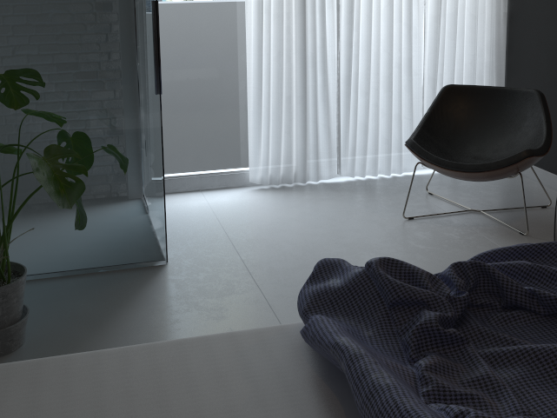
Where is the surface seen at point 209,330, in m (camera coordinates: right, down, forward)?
(-0.27, 0.47, 3.14)

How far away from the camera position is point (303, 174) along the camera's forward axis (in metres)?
5.05

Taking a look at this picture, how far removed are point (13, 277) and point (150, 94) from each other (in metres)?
1.03

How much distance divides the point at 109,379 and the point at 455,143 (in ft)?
10.2

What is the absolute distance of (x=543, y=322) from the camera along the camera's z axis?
1.94 meters

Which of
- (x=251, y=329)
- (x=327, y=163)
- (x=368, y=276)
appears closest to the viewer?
(x=368, y=276)

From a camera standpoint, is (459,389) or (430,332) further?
(430,332)

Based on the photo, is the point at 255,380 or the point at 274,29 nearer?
the point at 255,380

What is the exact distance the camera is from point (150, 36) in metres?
3.47

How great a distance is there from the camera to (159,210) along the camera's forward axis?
3725mm

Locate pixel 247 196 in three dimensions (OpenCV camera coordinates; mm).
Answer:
(-196, -79, 4854)

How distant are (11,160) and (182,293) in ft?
3.19

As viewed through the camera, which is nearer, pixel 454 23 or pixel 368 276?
pixel 368 276

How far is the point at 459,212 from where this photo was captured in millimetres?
4469

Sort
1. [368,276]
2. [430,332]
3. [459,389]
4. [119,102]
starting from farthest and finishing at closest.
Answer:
[119,102], [368,276], [430,332], [459,389]

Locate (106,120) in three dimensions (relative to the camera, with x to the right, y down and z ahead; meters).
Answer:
(-0.79, -0.41, 3.53)

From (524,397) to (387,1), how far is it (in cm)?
364

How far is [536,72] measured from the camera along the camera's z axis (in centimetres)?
490

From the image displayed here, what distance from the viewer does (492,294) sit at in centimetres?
202

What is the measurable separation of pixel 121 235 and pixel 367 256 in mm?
1199

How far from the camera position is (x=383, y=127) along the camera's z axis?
16.9 feet

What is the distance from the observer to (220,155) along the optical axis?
5029 mm

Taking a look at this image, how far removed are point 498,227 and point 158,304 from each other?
6.37 ft
